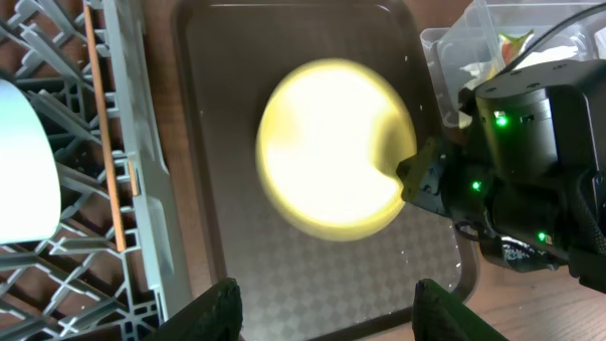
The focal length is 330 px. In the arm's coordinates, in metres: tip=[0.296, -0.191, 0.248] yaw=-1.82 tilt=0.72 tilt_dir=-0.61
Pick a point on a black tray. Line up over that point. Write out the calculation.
Black tray: pixel (315, 282)
Where the gripper would land: (248, 264)
Error right in the image ≈ 0.071 m
Error up in the image ≈ -0.018 m
Image right, in the arm's axes = (cos(yaw), sin(yaw)) = (cos(-1.82), sin(-1.82)) = (-0.247, -0.969)
Image up, in the arm's axes = (-sin(yaw), cos(yaw)) = (0.969, -0.247)
Move = error right · image right + error up · image up = 0.071 · (-0.247, -0.969) + (-0.018) · (0.969, -0.247) = (-0.035, -0.064) m
New position = tip + move = (0.296, -0.191) + (-0.035, -0.064) = (0.261, -0.255) m
Distance to move = √((-0.035)² + (-0.064)²) = 0.073 m
Already lined up (within 0.02 m)? 0.073 ≥ 0.02, so no
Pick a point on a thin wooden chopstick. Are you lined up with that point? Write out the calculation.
Thin wooden chopstick: pixel (121, 240)
Where the gripper would land: (248, 264)
Error right in the image ≈ -0.112 m
Error up in the image ≈ 0.022 m
Image right, in the arm's axes = (cos(yaw), sin(yaw)) = (cos(-1.82), sin(-1.82)) = (-0.247, -0.969)
Image up, in the arm's axes = (-sin(yaw), cos(yaw)) = (0.969, -0.247)
Move = error right · image right + error up · image up = -0.112 · (-0.247, -0.969) + 0.022 · (0.969, -0.247) = (0.049, 0.103) m
New position = tip + move = (0.296, -0.191) + (0.049, 0.103) = (0.345, -0.088) m
Distance to move = √(0.049² + 0.103²) = 0.114 m
Lined up (within 0.02 m)? 0.114 ≥ 0.02, so no
